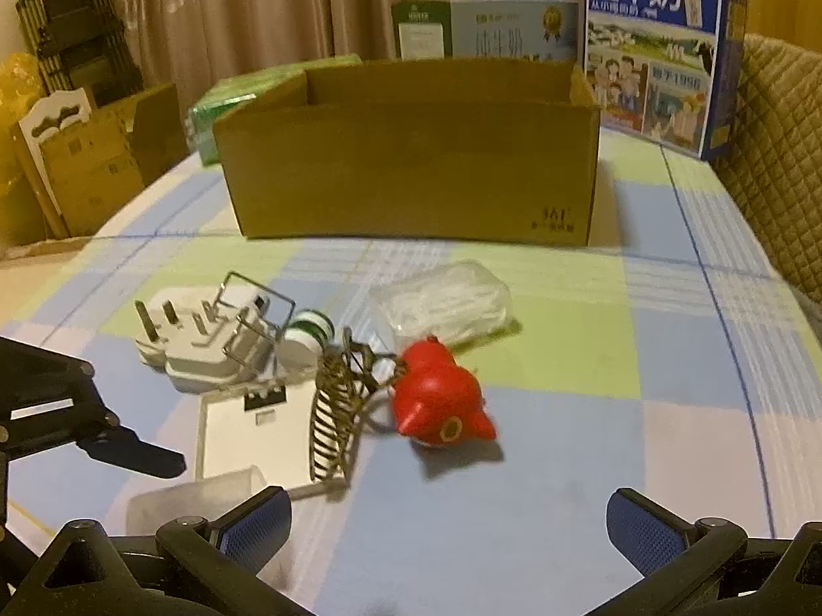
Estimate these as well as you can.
**If the robot must push one through a tight opening, which is the riskier choice, the cardboard box near (481, 150) or the red toy near (437, 401)?
A) the red toy
B) the cardboard box**
B) the cardboard box

**If the cardboard box near (481, 150) were laid flat and centered on top of the red toy near (437, 401), would it overhang the edges?
A) yes
B) no**
A) yes

